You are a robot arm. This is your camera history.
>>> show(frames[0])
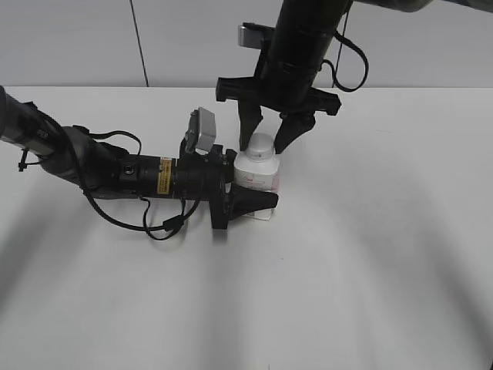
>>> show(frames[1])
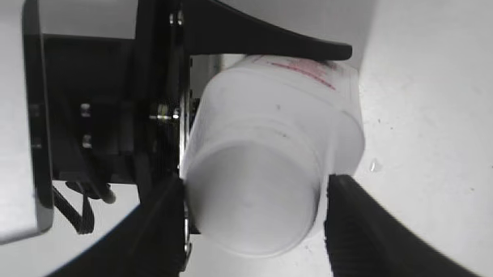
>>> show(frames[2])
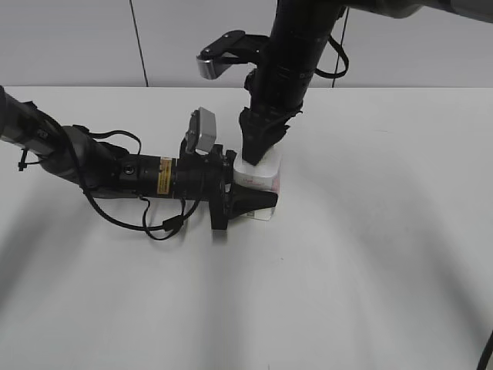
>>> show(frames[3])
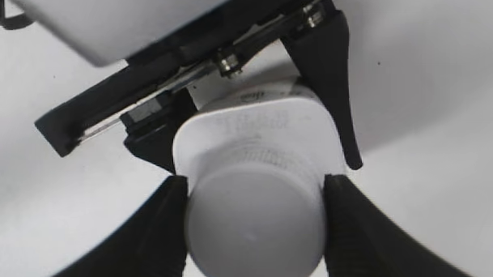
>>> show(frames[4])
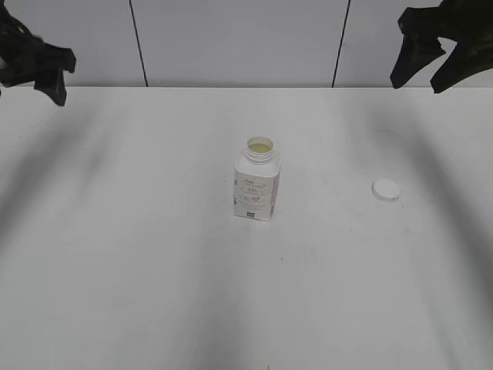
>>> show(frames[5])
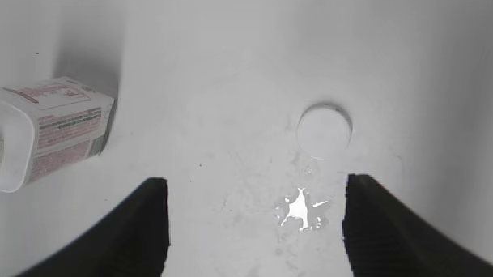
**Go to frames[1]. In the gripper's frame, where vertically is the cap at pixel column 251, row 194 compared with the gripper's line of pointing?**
0.011 metres up

